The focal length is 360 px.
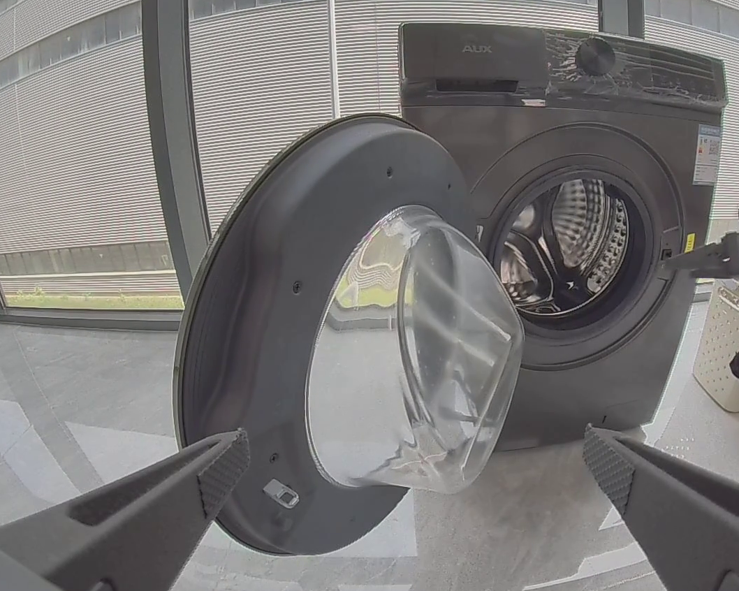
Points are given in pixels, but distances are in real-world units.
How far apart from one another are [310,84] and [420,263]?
99.7 centimetres

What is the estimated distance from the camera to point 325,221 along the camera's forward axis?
0.242 m

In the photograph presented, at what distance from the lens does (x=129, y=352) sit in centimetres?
128.5

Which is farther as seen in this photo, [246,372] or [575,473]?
[575,473]

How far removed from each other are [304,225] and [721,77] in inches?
29.30

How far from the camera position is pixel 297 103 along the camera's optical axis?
42.35 inches

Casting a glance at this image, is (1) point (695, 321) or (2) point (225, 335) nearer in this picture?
(2) point (225, 335)

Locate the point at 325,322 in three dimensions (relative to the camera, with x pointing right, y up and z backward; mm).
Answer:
(-32, -20, -265)

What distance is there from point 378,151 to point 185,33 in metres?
1.207

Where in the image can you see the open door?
[299,304]

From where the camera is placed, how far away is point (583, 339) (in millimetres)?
627

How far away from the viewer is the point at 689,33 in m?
0.785

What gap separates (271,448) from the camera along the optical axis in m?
0.243

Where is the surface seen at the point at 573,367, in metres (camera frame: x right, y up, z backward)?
(0.400, -0.152, -0.652)

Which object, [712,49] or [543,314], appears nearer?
[543,314]

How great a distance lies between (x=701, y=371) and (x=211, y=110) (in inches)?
69.39

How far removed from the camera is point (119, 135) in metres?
1.120

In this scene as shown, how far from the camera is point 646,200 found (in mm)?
504
